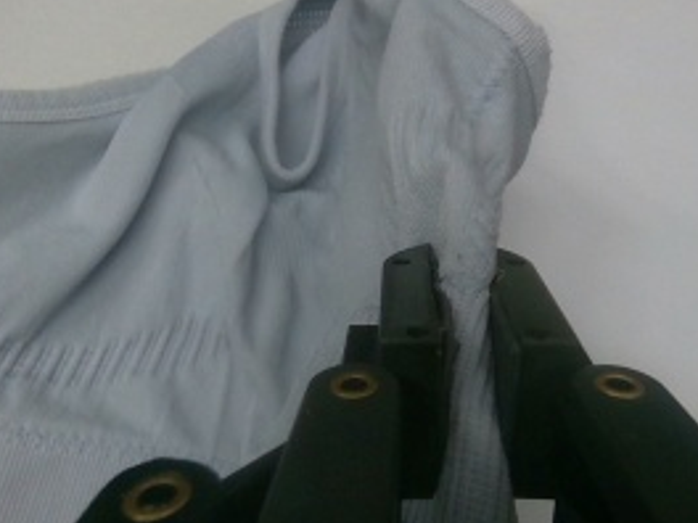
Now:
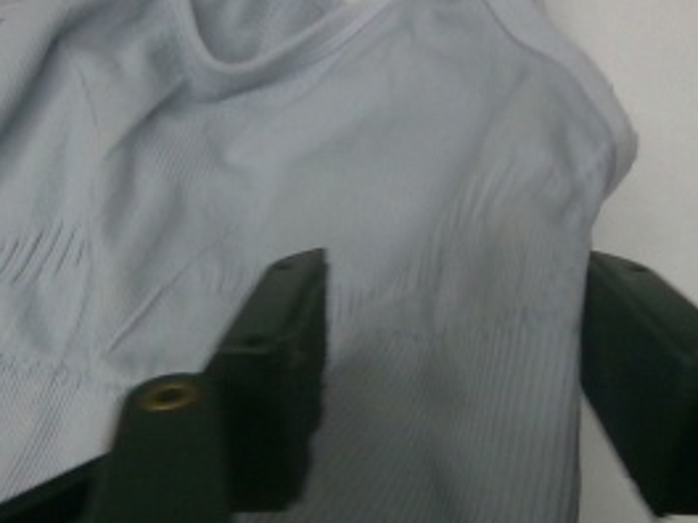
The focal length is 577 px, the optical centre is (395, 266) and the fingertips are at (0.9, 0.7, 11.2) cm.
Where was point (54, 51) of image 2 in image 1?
[174, 140]
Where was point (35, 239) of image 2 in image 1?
[169, 330]
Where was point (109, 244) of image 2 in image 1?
[244, 336]
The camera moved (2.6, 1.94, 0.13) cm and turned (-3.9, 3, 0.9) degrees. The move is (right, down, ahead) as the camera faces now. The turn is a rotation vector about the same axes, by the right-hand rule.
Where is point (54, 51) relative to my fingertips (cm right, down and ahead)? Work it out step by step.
Same point in image 1: (174, 140)
Lens distortion: small
Without the rotation = (174, 140) rotated by (3.9, -3, -0.9) degrees = (132, 99)
Parallax in x = 132 - 54 = 78 px
Pixels from centre = 132 - 395 = -263 px
Depth = (focal length · move right - pixels from centre · move ahead) / parallax = (577 · 2.6 - (-263) · 0.13) / 78 = (1500.2 - (-34.19)) / 78 = 1534.39 / 78 = 19.7 cm
Right of the camera ≈ -11.8 cm
Down from the camera ≈ -7.4 cm
From the fingertips = (right, down, depth) - fingertips = (-11.8, -7.4, 19.7) - (0.9, 0.7, 11.2) = (-12.7, -8.1, 8.5) cm
Would the fingertips close on that exact spot? no
